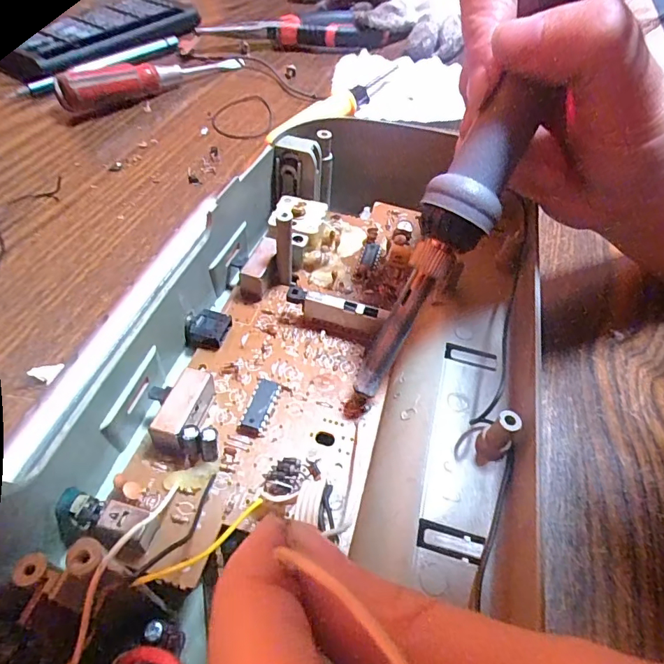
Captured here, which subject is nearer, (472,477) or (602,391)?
(472,477)

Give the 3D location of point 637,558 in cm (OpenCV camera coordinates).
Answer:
(10.2, 7.6, 15.6)

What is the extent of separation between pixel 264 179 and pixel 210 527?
141mm

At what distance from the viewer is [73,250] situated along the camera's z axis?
223 millimetres

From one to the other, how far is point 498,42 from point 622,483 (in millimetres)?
155

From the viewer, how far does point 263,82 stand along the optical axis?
1.172 feet

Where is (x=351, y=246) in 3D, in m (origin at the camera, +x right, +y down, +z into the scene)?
(0.009, -0.039, 0.210)

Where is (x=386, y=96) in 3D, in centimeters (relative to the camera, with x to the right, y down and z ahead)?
(4.3, -18.6, 36.8)

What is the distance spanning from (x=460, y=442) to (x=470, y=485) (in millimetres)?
13

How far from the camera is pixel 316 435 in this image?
150mm

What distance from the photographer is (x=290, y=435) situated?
0.15 m

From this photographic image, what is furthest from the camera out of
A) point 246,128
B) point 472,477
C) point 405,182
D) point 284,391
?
point 246,128

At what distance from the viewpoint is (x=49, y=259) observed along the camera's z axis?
0.715 feet

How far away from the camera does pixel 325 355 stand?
0.17 metres

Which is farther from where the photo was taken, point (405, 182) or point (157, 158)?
point (157, 158)

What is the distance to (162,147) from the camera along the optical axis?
0.28m

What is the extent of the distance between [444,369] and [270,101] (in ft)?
0.90

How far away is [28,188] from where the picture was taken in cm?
24.6

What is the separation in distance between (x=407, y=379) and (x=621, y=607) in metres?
0.10

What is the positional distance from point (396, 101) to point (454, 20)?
101 mm

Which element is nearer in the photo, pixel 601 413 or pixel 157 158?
pixel 601 413

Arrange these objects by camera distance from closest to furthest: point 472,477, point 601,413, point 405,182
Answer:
point 472,477, point 601,413, point 405,182

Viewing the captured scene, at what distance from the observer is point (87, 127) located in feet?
0.95
